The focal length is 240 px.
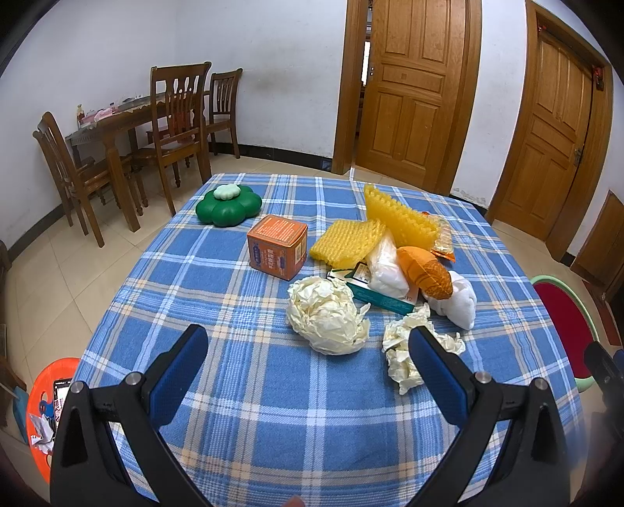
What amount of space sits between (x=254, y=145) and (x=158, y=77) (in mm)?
1416

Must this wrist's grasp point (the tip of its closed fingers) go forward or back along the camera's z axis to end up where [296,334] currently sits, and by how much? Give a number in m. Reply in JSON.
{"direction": "forward", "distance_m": 0.069}

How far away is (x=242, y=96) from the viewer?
1828 mm

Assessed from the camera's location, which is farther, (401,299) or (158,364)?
(401,299)

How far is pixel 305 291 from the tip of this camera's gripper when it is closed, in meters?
0.045

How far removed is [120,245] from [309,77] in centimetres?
182.4

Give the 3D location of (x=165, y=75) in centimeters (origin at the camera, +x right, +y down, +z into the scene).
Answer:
(-71.8, -91.1, 76.7)

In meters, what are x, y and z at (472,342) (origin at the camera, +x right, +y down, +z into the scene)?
(0.164, 0.086, 0.190)

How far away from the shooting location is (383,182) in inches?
75.02

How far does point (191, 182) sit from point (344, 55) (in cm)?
159.2

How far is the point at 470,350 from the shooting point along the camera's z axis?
0.600ft

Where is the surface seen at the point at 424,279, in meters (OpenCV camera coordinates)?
(0.095, 0.018, 0.182)

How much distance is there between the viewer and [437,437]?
0.409 feet

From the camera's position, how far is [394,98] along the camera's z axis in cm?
159.1

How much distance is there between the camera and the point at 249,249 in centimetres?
24.0

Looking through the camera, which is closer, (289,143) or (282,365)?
(282,365)

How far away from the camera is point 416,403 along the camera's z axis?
0.490 feet

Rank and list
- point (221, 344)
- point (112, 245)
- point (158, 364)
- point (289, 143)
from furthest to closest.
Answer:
point (289, 143) > point (112, 245) > point (221, 344) > point (158, 364)

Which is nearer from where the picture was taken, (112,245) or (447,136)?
(112,245)

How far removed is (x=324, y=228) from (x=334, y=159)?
177.2 centimetres

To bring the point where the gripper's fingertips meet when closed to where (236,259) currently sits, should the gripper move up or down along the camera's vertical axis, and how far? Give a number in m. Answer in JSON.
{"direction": "up", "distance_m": 0.033}

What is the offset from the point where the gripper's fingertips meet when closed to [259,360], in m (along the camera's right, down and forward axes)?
(-0.040, 0.048, 0.047)

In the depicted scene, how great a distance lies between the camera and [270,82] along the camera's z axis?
1659mm

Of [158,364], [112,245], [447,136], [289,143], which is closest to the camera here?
[158,364]

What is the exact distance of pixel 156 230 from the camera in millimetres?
1248

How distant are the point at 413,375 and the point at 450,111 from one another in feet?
6.548

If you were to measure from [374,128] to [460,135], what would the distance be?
0.799 metres
